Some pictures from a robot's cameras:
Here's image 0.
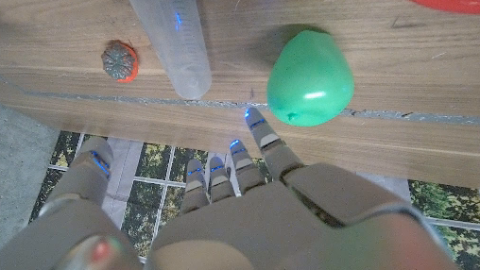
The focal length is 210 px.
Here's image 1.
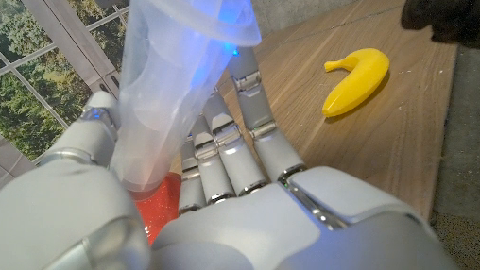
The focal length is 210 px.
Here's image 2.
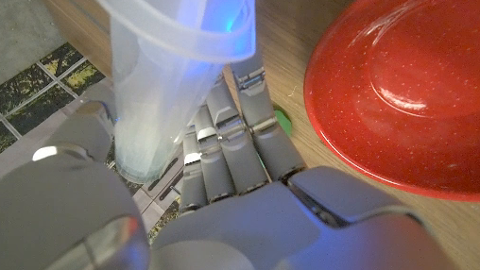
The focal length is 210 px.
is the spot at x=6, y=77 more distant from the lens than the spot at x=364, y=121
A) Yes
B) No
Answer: A
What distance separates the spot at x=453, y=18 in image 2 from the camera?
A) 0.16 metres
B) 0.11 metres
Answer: A
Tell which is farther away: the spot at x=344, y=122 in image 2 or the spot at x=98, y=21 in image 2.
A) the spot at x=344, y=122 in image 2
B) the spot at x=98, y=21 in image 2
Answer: B
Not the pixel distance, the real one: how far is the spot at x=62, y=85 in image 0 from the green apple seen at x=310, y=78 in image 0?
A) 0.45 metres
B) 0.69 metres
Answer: A
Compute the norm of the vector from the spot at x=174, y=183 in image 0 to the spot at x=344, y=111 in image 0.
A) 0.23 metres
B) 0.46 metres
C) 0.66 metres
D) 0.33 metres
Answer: B
